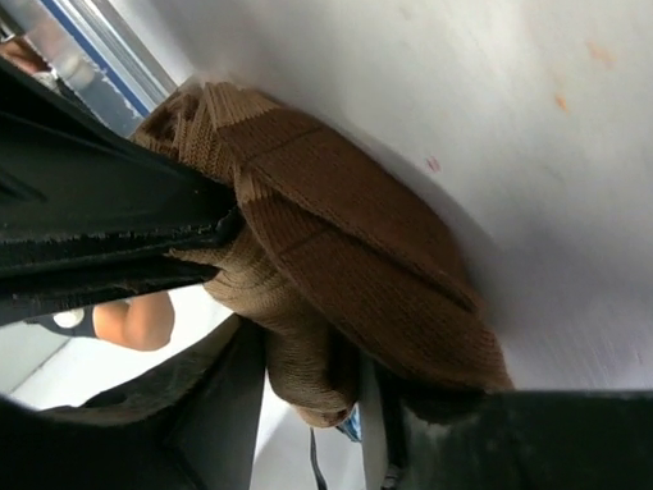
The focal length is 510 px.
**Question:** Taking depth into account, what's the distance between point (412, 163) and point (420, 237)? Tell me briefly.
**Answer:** Just about 13 mm.

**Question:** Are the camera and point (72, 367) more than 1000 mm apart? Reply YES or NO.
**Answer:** YES.

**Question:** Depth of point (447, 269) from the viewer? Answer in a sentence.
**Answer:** I'd estimate 84 mm.

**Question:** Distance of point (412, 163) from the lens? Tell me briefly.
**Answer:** About 79 mm from the camera.

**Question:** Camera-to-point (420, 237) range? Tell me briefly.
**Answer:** Somewhere near 83 mm.

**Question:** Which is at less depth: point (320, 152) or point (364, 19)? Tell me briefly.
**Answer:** Closer: point (364, 19)

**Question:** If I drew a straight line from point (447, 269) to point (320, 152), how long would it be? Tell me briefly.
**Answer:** Just about 30 mm.

